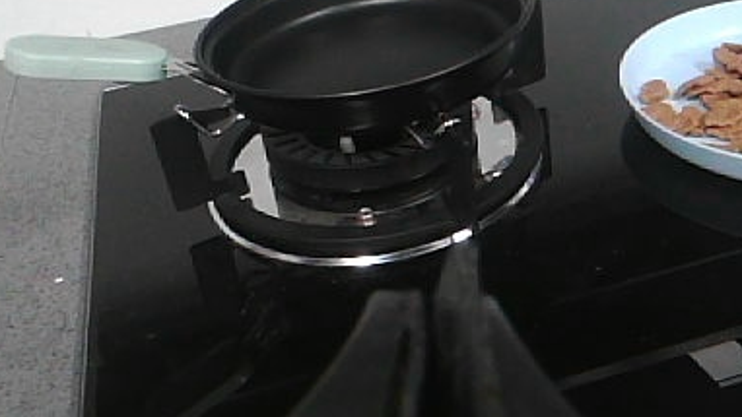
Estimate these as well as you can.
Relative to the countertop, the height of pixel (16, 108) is 0 centimetres.
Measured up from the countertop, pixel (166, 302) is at 0 centimetres.
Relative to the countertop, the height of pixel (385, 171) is 3 centimetres.
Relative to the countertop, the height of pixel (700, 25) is 2 centimetres.
